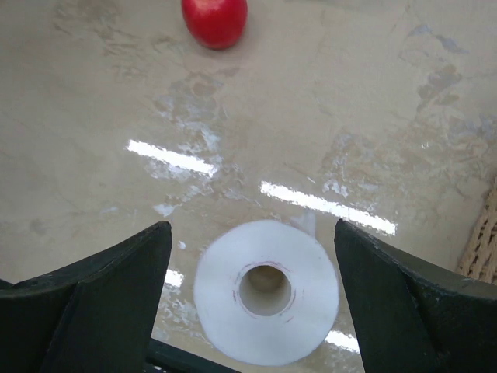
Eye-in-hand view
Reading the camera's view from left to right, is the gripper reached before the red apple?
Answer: No
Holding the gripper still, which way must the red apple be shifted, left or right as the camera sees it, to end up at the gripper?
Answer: Right
